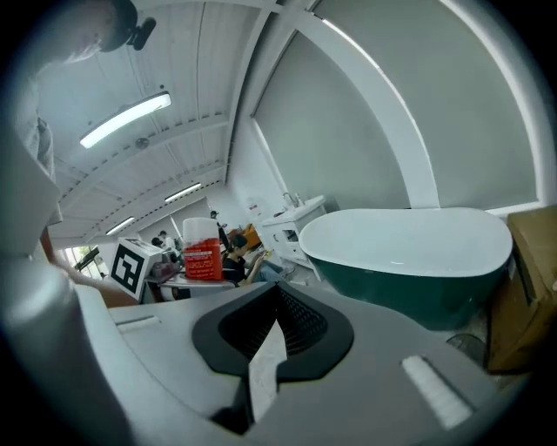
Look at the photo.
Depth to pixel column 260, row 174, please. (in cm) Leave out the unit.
232.9
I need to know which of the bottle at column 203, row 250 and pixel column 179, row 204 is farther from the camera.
pixel column 179, row 204
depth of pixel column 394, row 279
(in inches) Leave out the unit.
15.4
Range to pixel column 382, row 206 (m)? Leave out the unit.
0.976
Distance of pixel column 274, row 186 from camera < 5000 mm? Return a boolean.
true
